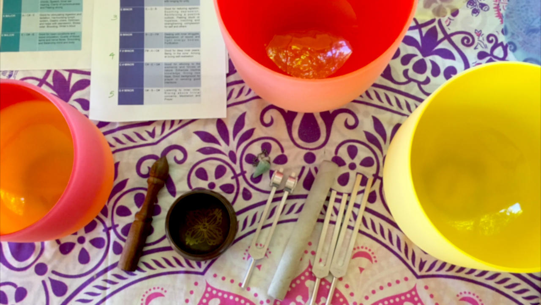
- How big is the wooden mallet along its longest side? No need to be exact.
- About 17 centimeters
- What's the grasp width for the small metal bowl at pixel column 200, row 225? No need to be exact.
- About 10 centimeters
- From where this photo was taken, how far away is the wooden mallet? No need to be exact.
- About 72 centimeters
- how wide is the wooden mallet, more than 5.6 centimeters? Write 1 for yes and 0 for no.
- 0
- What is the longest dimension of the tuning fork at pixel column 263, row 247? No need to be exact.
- About 18 centimeters
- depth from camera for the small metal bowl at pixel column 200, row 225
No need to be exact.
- About 74 centimeters
